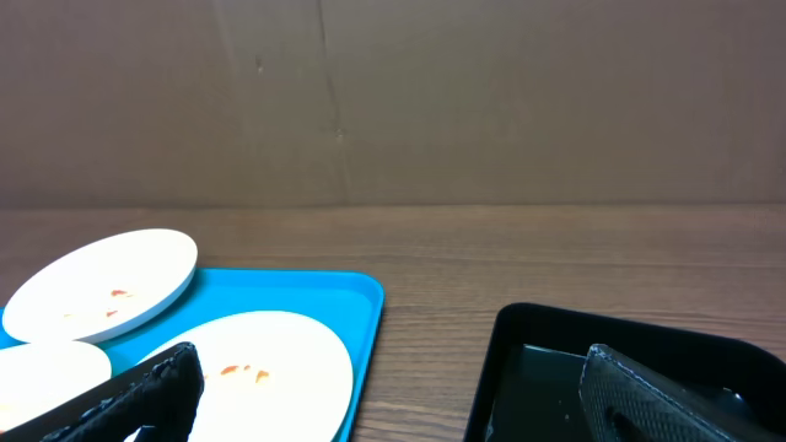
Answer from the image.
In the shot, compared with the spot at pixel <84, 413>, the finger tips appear higher.
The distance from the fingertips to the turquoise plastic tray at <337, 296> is 345 mm.
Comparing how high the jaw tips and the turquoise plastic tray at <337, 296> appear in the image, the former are lower.
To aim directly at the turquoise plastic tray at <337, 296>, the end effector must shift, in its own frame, down.
